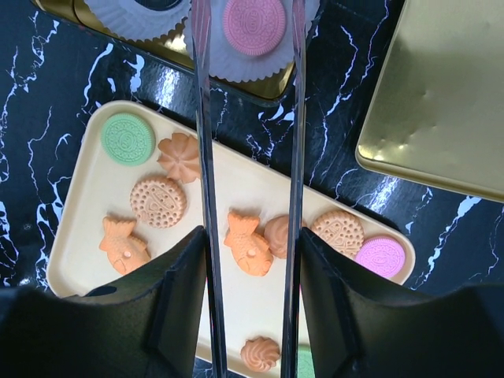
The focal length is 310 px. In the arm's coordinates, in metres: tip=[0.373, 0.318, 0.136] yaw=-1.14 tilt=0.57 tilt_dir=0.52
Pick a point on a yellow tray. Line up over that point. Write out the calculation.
Yellow tray: pixel (433, 131)
Going straight down, the gripper lands at: (261, 172)
Gap right in the image ≈ 0.140 m
Gap up in the image ≈ 0.034 m
Image right, in the arm's axes = (cos(yaw), sin(yaw)) = (cos(-1.14), sin(-1.14)) = (0.418, -0.909)
Image up, in the arm's axes = (-sin(yaw), cos(yaw)) = (0.909, 0.418)
Move = gap right × image right + gap up × image up = 0.140 × (0.418, -0.909) + 0.034 × (0.909, 0.418) = (0.089, -0.113) m
Target = tip + move = (0.373, 0.318) + (0.089, -0.113) = (0.462, 0.205) m
Distance to move = √(0.089² + (-0.113)²) = 0.144 m
Lined up already (within 0.02 m)? 0.144 ≥ 0.02, so no
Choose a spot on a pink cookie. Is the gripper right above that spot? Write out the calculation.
Pink cookie: pixel (253, 23)
Going straight down, the gripper lands at: (261, 172)
Gap right in the image ≈ -0.005 m
Gap up in the image ≈ 0.112 m
Image right, in the arm's axes = (cos(yaw), sin(yaw)) = (cos(-1.14), sin(-1.14)) = (0.418, -0.909)
Image up, in the arm's axes = (-sin(yaw), cos(yaw)) = (0.909, 0.418)
Move = gap right × image right + gap up × image up = -0.005 × (0.418, -0.909) + 0.112 × (0.909, 0.418) = (0.100, 0.051) m
Target = tip + move = (0.373, 0.318) + (0.100, 0.051) = (0.473, 0.369) m
Distance to move = √(0.100² + 0.051²) = 0.112 m
Lined up (within 0.02 m)? 0.112 ≥ 0.02, so no
